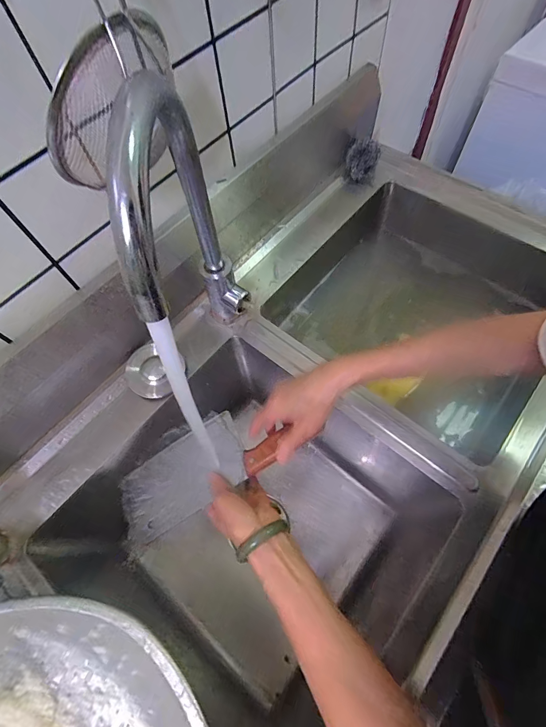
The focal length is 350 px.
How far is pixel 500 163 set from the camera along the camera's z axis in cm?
110.0

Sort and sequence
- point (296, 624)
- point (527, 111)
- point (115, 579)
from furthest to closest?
1. point (527, 111)
2. point (115, 579)
3. point (296, 624)

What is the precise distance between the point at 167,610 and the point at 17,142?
0.677 metres

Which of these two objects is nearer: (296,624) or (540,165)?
(296,624)

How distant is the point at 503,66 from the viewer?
103.0 cm

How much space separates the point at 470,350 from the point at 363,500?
1.425 ft

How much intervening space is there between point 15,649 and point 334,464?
0.536 m

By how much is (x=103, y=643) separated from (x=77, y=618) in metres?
0.038

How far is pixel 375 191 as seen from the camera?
28.56 inches

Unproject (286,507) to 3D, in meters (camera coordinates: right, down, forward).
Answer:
(0.026, 0.284, 0.692)

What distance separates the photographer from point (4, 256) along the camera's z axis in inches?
16.91

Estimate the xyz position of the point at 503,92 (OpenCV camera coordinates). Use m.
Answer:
(0.699, -0.824, 1.065)

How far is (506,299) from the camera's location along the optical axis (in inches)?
28.41

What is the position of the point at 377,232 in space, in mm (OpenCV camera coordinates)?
(241, -302, 807)

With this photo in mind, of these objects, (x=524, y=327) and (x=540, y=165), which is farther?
(x=540, y=165)

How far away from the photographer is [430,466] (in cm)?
45.9

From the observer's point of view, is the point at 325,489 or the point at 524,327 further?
the point at 325,489

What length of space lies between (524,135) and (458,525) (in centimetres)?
120.2

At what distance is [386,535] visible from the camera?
25.44 inches

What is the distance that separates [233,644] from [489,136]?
4.914ft

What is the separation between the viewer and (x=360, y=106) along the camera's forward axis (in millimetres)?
673

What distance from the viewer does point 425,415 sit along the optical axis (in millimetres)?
657

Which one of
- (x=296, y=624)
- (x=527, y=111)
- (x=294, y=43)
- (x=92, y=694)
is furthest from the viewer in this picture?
(x=527, y=111)
